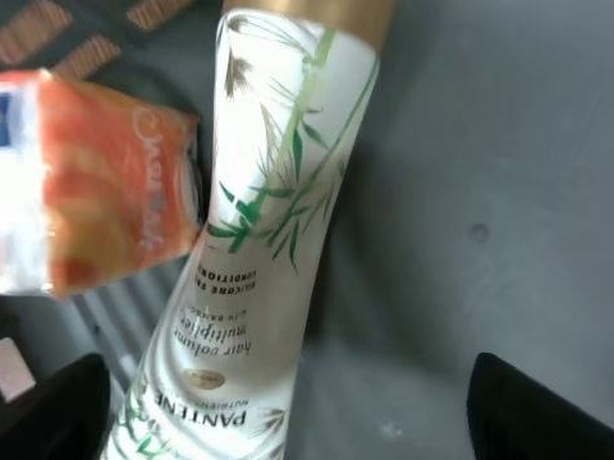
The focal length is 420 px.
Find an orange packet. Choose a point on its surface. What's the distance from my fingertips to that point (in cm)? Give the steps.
Where the fingertips would meet: at (278, 377), depth ≈ 9.5 cm
Orange packet: at (77, 185), depth ≈ 9.9 cm
Ahead = object depth - fingertip depth = 9.9 - 9.5 = 0.4 cm
Right of the fingertips ≈ -4.8 cm
Down from the fingertips ≈ -4.4 cm
Total distance = √(ahead² + right² + down²) = √(0.4² + (-4.8)² + (-4.4)²) = 6.5 cm
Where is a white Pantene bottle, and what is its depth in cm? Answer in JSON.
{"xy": [274, 217], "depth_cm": 11.8}
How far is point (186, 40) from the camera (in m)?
0.150
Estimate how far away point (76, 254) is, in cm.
10.0
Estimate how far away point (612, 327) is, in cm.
14.3
